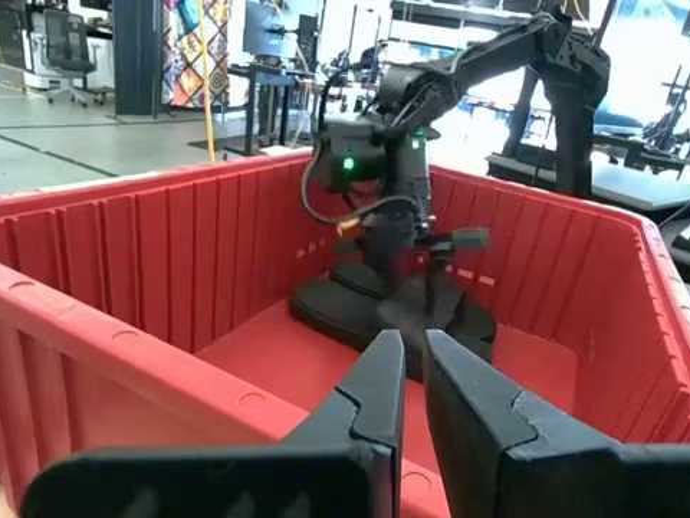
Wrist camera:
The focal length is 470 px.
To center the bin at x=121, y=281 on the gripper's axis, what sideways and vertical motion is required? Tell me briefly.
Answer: It's 20.6cm left and 8.2cm down in the gripper's frame.
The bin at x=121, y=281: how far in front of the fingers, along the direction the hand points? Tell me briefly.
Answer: Around 24.0cm forward.
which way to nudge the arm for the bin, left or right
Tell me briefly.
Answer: It's left for the bin.
